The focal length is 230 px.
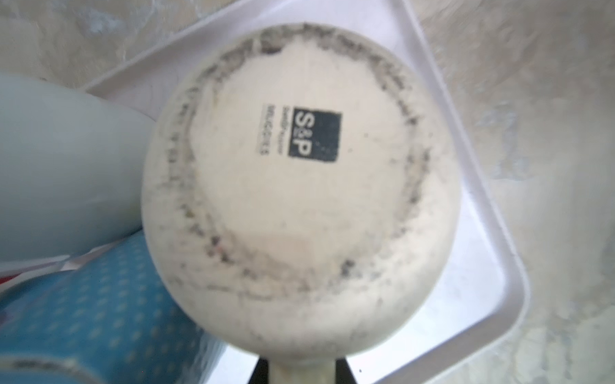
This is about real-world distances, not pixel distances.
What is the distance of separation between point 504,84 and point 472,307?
0.496 feet

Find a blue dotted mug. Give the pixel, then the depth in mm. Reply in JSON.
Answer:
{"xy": [76, 309], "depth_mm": 72}

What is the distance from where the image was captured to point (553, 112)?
162 mm

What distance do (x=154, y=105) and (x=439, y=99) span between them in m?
0.185

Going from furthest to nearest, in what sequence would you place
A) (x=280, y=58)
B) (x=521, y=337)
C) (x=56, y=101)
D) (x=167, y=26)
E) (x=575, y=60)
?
(x=521, y=337)
(x=575, y=60)
(x=167, y=26)
(x=56, y=101)
(x=280, y=58)

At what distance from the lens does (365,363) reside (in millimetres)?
175

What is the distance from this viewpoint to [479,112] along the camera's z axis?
158 mm

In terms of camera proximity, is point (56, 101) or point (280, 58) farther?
point (56, 101)

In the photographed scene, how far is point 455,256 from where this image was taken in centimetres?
17.0

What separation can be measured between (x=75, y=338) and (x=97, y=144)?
6.6cm

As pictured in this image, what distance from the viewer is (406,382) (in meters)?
0.178

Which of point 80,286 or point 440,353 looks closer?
point 80,286

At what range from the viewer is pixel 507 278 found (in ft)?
0.572

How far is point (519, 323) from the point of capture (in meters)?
0.178

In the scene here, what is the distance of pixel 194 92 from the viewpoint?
0.059 m

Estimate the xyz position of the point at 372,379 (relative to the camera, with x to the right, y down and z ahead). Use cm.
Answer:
(4.9, 13.4, 17.8)

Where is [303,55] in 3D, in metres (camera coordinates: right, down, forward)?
(-0.001, -0.034, 0.061)

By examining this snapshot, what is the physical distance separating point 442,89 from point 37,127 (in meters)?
0.198
